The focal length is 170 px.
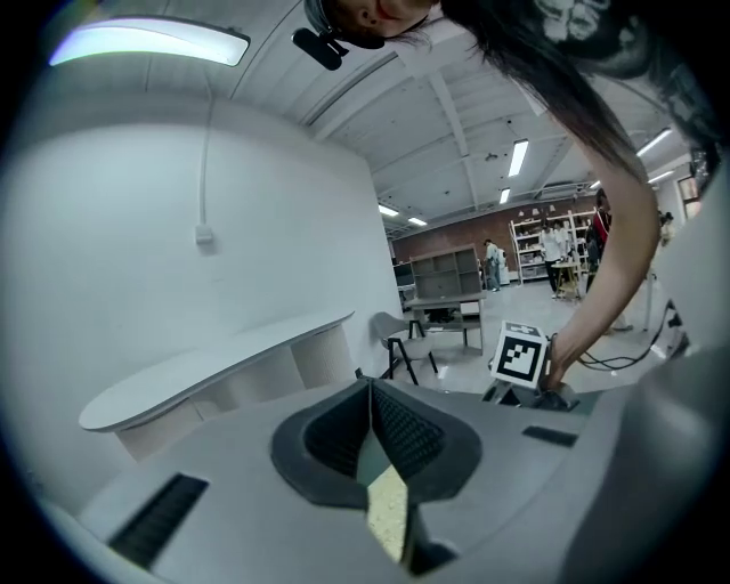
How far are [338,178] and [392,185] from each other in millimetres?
1840

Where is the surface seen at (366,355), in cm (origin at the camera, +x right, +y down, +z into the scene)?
(0.9, 62.8, 166.6)

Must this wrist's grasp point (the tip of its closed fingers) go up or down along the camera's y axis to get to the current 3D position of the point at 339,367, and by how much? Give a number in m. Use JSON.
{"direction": "down", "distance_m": 0.312}

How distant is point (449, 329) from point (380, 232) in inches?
62.80

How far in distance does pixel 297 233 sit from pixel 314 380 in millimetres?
1029

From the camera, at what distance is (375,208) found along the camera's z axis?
7.006 ft

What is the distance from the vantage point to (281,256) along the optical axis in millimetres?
1105

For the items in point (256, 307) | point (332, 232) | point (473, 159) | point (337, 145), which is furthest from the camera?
point (473, 159)

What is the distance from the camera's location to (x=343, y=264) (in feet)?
5.155

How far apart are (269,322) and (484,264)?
5369mm

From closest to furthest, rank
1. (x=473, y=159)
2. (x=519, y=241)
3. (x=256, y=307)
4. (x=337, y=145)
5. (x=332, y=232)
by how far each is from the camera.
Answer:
1. (x=256, y=307)
2. (x=332, y=232)
3. (x=337, y=145)
4. (x=473, y=159)
5. (x=519, y=241)

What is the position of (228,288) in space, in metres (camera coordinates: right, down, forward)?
(-0.784, -0.029, 0.831)

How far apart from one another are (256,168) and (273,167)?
152 millimetres

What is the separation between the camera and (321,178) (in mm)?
1447

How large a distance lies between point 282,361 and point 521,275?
20.017 feet

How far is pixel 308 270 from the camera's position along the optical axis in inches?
50.09

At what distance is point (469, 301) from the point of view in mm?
1782

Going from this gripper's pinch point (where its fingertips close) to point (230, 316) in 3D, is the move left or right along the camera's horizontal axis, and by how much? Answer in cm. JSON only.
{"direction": "left", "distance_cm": 77.4}

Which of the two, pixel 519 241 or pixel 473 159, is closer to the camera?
pixel 473 159

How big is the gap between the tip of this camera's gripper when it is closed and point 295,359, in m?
0.799

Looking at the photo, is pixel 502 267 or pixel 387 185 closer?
pixel 387 185

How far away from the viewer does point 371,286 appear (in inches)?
73.03

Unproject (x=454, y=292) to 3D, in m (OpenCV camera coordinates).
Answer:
(1.179, -0.005, 2.132)

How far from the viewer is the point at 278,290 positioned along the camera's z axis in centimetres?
107.4

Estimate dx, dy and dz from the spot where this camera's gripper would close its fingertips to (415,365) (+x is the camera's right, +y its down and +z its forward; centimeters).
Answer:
(60.3, 83.7, 185.6)

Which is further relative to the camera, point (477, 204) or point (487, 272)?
point (487, 272)

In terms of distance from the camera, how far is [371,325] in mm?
1774
